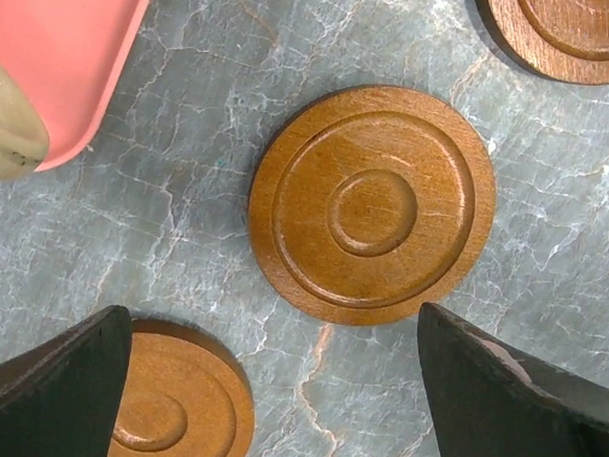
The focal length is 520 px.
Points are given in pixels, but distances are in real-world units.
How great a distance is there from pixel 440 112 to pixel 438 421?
13.1 cm

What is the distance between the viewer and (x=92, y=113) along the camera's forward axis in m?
0.20

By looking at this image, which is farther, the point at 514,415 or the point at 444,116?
the point at 444,116

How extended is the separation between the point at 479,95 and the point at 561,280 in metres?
0.11

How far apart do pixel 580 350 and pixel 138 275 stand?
0.23 metres

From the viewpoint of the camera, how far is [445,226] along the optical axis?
0.786 feet

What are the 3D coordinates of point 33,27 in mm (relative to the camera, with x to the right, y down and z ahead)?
(-103, -76, 194)

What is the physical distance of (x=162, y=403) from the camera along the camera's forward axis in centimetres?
25.4

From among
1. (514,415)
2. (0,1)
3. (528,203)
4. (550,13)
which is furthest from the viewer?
(528,203)

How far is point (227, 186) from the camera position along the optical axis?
0.23 metres

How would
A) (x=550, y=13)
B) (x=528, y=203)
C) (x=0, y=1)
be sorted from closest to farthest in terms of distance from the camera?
(x=0, y=1) → (x=550, y=13) → (x=528, y=203)

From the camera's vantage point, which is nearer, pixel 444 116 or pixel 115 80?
pixel 115 80

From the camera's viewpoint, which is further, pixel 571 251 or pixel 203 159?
pixel 571 251

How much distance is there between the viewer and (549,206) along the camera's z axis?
252 mm

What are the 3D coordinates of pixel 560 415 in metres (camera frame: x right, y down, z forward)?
(0.037, 0.027, 0.075)

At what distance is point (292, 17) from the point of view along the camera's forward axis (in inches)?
8.21

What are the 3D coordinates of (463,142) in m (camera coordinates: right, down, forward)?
(0.066, -0.036, 0.223)

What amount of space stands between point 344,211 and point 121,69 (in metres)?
0.11

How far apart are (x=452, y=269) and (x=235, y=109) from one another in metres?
0.12

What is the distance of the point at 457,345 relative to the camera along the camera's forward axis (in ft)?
0.38

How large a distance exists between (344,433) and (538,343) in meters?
0.11

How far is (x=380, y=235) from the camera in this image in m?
0.24

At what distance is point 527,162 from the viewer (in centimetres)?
24.3
